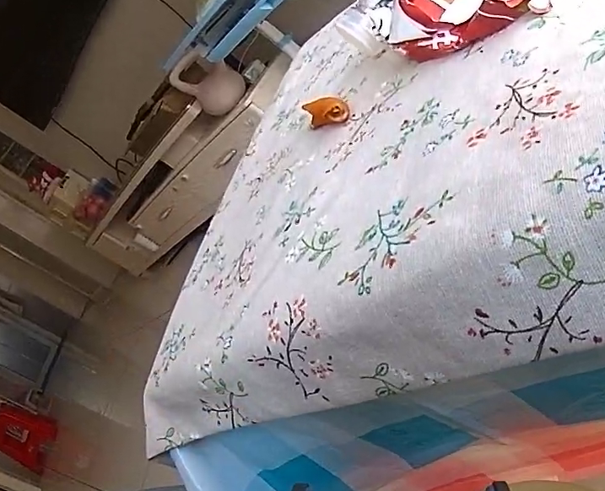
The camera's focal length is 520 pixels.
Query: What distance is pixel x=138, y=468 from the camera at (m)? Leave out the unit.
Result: 1.62
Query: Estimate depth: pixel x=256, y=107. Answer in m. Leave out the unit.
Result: 1.61
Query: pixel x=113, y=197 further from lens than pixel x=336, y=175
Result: yes
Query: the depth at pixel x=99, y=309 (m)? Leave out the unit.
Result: 3.80
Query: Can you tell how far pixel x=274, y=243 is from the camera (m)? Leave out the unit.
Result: 0.30
